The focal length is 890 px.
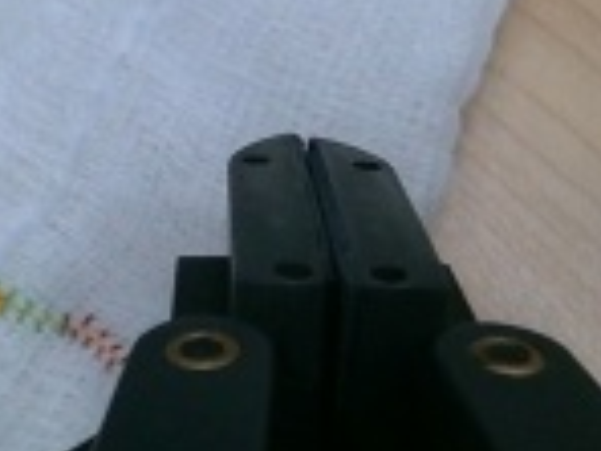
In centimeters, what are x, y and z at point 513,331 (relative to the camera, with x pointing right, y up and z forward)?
(1.7, -0.8, 7.3)

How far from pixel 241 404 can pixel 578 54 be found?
9.6cm

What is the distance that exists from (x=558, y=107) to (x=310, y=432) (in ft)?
0.248

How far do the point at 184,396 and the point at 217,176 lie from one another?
0.174ft

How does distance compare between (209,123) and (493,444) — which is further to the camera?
(209,123)

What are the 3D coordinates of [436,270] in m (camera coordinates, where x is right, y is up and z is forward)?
(0.011, -0.004, 0.075)

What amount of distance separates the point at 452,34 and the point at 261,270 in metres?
0.076

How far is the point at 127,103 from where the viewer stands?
0.393 feet

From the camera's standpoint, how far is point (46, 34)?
133 millimetres

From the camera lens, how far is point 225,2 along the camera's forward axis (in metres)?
0.138

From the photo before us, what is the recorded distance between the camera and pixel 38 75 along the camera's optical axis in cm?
12.8

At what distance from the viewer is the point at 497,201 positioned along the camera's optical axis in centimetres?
12.5

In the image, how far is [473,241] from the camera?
123mm

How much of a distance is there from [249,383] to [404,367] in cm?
1.6

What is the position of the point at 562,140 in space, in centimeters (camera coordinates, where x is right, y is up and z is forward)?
(3.7, 1.2, 13.0)

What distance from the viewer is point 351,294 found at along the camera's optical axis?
7.2 cm

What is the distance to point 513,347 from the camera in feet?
0.235

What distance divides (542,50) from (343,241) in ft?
0.238

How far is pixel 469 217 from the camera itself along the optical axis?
4.89 inches
